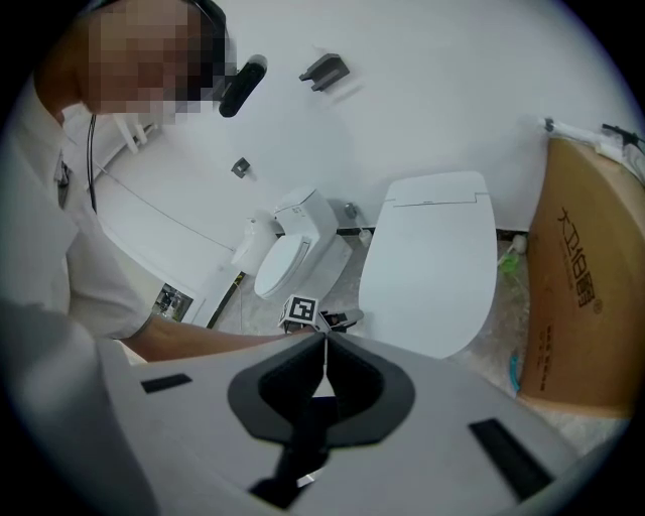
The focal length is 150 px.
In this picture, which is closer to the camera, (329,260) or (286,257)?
(286,257)

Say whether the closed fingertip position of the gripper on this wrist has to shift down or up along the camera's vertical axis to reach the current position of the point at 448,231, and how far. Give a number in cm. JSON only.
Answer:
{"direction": "up", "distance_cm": 13.8}

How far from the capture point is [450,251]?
34.5cm

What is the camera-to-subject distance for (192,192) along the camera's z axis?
5.500 ft

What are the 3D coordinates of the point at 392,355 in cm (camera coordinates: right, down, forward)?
(3.6, 5.2, 7.2)

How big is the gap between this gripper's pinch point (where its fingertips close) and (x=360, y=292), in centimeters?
35.7

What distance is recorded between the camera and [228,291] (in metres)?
2.168

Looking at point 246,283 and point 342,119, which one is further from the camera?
point 246,283

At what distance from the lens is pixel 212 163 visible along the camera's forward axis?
138.5 cm

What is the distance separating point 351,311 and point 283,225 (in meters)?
0.941

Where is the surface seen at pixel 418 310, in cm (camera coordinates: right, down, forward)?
(21.8, 12.2, 32.2)

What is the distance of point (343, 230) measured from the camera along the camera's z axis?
1384 millimetres

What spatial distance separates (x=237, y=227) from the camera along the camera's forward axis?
217.0 centimetres

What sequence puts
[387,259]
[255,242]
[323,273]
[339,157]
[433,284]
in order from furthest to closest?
[255,242] → [323,273] → [339,157] → [387,259] → [433,284]

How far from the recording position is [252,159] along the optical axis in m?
1.089

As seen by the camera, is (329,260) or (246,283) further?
(246,283)

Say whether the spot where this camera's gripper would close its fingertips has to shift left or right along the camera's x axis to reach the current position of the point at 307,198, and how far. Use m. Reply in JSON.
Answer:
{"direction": "left", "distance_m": 0.105}

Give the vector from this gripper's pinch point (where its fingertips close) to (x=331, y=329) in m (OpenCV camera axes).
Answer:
(0.016, 0.099, 0.211)

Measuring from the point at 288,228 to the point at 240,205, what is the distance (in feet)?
4.750

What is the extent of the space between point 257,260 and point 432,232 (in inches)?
67.07

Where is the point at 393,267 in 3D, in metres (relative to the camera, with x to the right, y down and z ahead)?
(0.195, 0.022, 0.427)

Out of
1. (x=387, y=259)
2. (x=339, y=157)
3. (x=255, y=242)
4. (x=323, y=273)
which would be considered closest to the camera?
(x=387, y=259)

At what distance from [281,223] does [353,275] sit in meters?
0.670

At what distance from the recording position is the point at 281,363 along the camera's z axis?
0.065 meters

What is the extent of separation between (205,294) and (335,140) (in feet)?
8.431

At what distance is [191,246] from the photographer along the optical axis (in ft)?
5.833

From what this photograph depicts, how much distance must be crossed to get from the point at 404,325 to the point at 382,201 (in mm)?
802
